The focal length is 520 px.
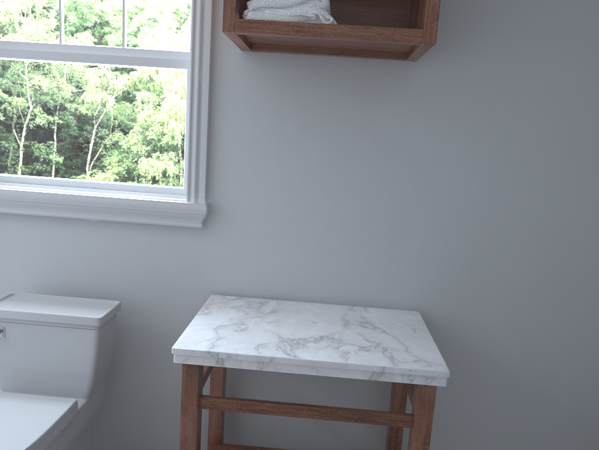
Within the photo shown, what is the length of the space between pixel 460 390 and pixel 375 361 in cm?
74

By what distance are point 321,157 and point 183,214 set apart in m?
0.58

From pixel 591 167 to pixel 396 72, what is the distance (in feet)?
2.65

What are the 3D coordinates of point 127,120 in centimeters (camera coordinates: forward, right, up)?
(1358, -451, 272)

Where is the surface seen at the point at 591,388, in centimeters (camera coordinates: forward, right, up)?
(207, 117, -65)

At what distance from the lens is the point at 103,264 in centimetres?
210

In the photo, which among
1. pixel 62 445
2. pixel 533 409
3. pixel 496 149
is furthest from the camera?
pixel 533 409

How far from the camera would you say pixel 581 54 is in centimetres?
187

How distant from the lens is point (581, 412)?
6.86 feet

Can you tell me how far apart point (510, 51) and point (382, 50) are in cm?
48

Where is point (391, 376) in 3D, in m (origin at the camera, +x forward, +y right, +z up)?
(1.53, 0.27, -0.45)

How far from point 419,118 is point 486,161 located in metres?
0.30

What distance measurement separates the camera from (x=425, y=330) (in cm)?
184

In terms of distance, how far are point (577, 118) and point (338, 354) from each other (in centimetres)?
124

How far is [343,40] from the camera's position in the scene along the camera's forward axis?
1586 mm

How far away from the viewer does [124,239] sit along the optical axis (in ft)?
6.81

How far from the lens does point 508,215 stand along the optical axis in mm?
1977

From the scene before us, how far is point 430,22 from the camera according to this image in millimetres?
1543

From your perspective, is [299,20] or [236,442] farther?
[236,442]

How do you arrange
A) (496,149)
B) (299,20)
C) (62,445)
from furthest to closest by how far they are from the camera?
(496,149) > (62,445) > (299,20)

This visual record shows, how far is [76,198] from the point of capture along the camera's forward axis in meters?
2.01

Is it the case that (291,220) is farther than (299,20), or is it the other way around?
(291,220)

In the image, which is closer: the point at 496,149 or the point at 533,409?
the point at 496,149
